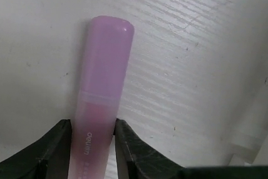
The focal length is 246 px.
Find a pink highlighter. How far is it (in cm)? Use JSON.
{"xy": [103, 69], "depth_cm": 12.9}
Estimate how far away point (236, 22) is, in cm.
13.7
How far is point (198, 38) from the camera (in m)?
0.14
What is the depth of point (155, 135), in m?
0.15
